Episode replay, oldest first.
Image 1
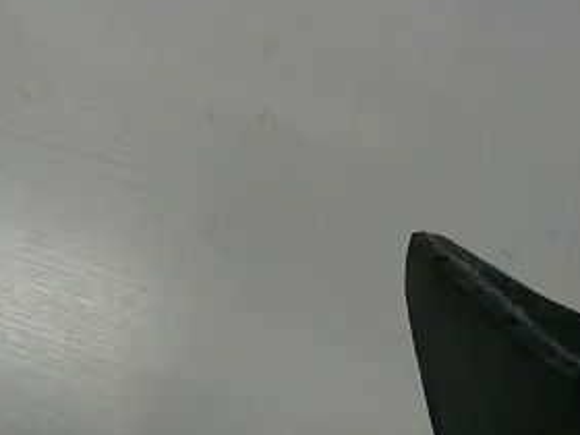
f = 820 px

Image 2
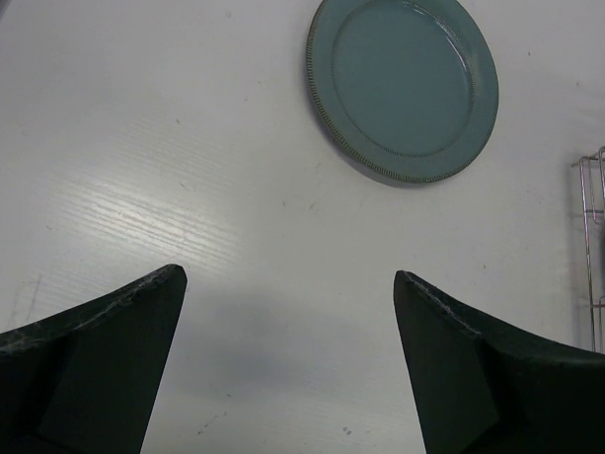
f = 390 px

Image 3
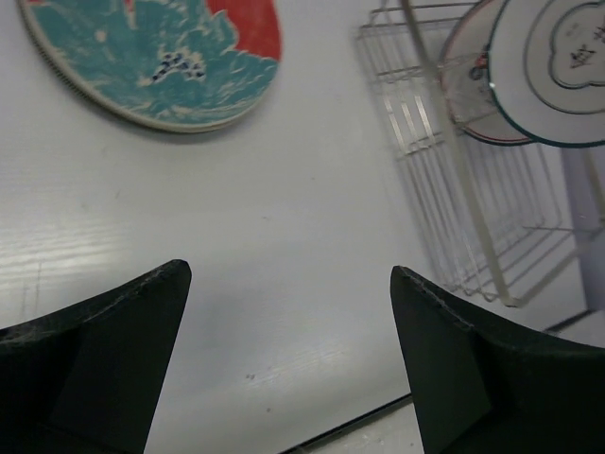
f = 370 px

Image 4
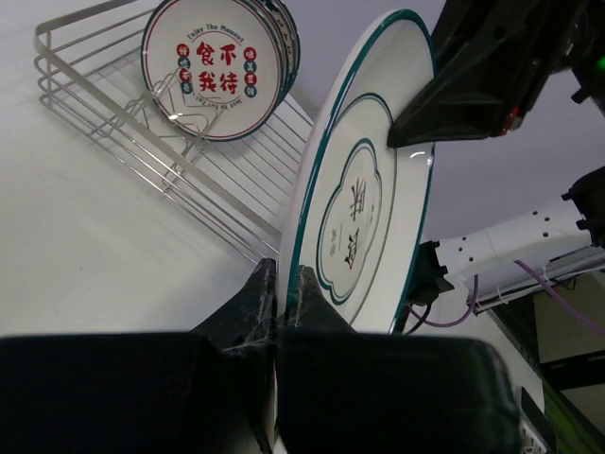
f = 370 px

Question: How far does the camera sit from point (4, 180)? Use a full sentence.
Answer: Point (4, 180) is at a depth of 37.8 cm.

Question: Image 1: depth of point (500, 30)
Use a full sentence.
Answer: Point (500, 30) sits 45.6 cm from the camera.

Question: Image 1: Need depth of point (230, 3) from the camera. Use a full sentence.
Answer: From where the picture was taken, point (230, 3) is about 41.7 cm away.

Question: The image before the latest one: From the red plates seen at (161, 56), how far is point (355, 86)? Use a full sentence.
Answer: The direct distance between the red plates seen at (161, 56) and point (355, 86) works out to 24.8 cm.

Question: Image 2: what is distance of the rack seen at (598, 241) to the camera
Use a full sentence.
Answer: The depth at the rack seen at (598, 241) is 47.0 cm.

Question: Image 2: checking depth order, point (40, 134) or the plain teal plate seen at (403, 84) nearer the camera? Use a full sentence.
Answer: Measured from the camera, the closer of point (40, 134) and the plain teal plate seen at (403, 84) is point (40, 134).

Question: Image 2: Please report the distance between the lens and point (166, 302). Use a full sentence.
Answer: Seen from the camera, point (166, 302) lies at a depth of 13.4 cm.

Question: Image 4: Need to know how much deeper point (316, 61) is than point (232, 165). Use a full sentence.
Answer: From the camera, point (316, 61) is more distant than point (232, 165) by 21.7 cm.

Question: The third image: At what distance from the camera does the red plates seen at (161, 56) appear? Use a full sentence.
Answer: The camera sees the red plates seen at (161, 56) at a depth of 32.3 cm.

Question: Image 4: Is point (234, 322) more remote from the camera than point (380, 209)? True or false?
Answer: False

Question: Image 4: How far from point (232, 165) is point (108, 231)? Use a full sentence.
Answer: A straight line from point (108, 231) to point (232, 165) would be 23.5 cm long.

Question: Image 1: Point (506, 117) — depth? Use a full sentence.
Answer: The depth at point (506, 117) is 44.4 cm.

